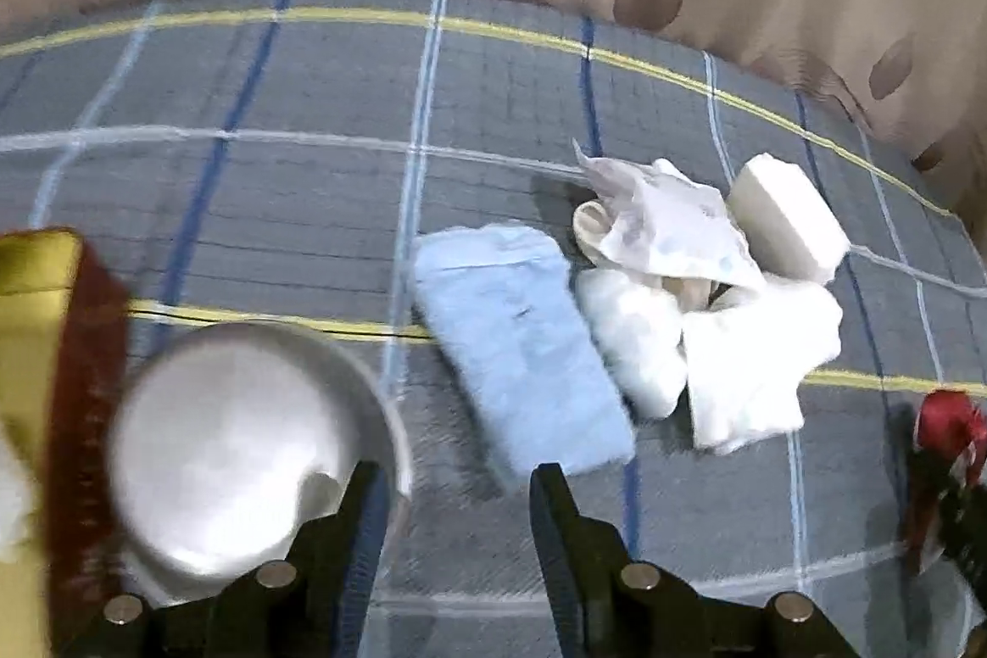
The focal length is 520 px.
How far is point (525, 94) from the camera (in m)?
0.29
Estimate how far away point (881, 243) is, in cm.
31.9
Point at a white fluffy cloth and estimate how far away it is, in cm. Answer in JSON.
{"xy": [750, 349], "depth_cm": 20.0}
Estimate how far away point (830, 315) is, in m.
0.21
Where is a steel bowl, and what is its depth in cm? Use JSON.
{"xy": [236, 437], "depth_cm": 15.2}
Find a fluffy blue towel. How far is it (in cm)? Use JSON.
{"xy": [491, 288], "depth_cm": 19.7}
